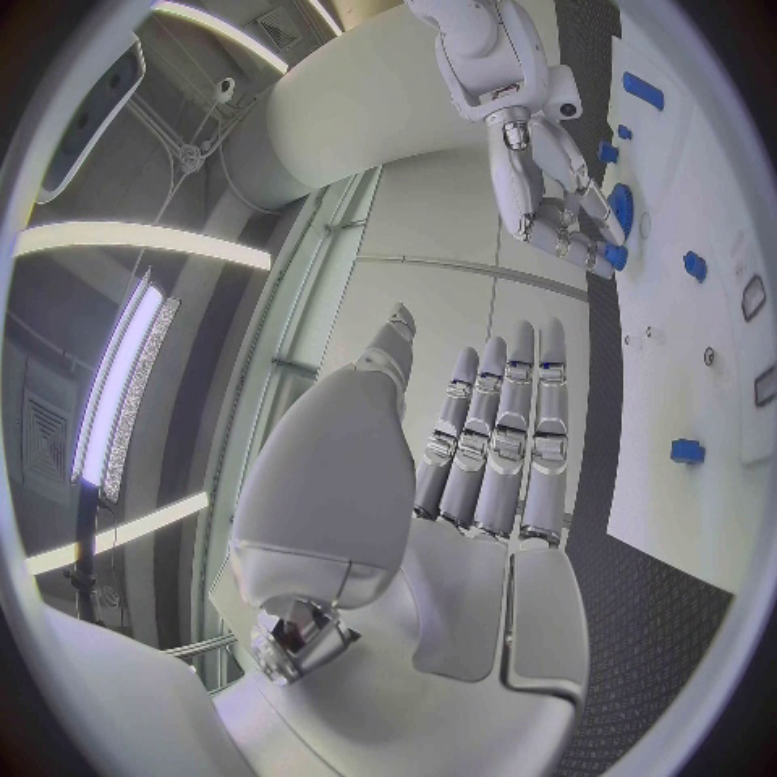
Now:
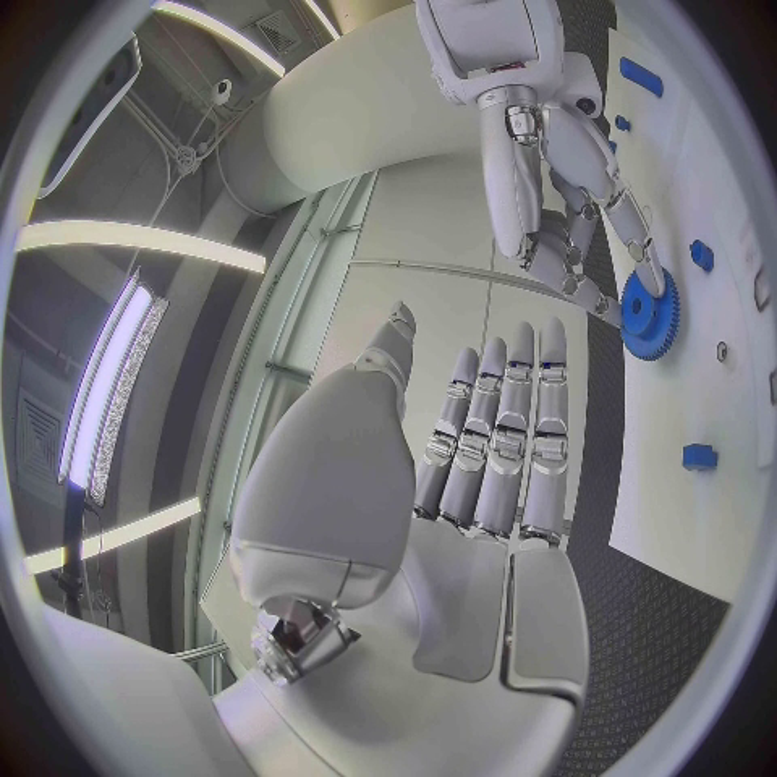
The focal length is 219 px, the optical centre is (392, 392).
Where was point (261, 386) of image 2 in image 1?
[267, 381]
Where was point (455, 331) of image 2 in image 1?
[459, 326]
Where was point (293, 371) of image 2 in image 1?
[299, 366]
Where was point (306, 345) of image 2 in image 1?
[312, 341]
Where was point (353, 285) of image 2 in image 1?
[358, 281]
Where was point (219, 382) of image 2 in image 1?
[225, 379]
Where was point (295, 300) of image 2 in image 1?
[300, 296]
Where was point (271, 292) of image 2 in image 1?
[276, 288]
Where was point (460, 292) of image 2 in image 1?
[464, 287]
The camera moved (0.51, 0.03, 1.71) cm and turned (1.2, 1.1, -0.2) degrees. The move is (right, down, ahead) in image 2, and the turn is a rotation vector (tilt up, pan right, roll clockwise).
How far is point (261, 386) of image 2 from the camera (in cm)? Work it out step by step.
Match in image 1: (267, 381)
Lens distortion: too large to triangulate
Estimated depth ≈ 184.8 cm
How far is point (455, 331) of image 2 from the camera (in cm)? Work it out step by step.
Match in image 1: (459, 326)
Lens distortion: too large to triangulate
Estimated depth ≈ 96.6 cm
